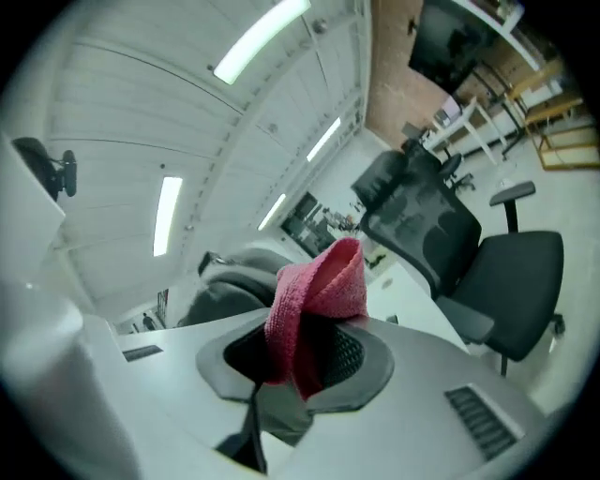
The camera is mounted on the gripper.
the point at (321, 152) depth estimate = 12.7ft.
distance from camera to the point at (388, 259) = 7.4ft.
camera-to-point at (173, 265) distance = 8.4ft.
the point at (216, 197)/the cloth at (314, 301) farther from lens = The point at (216, 197).
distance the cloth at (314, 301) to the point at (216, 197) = 9.3ft.
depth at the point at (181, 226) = 6.9ft.
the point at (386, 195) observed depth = 2.0ft.
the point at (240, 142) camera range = 5.5ft.
